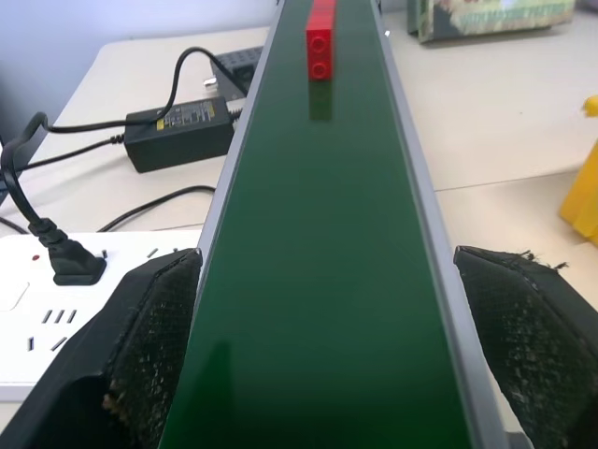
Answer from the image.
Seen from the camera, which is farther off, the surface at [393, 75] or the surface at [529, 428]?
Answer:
surface at [393, 75]
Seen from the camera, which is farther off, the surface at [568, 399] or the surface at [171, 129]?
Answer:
surface at [171, 129]
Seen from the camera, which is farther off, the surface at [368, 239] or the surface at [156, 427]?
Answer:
surface at [368, 239]
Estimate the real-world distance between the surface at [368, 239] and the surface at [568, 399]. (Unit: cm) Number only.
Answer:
8.6
